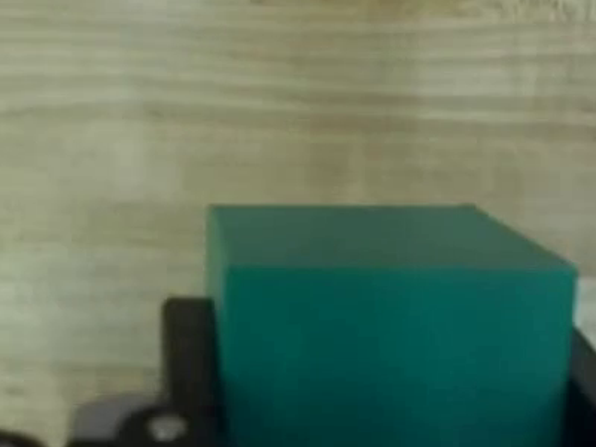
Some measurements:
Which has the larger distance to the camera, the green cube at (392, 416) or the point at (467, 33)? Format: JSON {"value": "point at (467, 33)"}
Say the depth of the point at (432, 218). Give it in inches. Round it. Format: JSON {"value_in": 7}
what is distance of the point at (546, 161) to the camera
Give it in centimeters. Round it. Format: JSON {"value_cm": 23}
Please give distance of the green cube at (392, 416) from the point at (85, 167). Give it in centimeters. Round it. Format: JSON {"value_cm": 11}
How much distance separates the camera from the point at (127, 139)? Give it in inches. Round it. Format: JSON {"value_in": 9}
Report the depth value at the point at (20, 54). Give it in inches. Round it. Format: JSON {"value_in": 9}
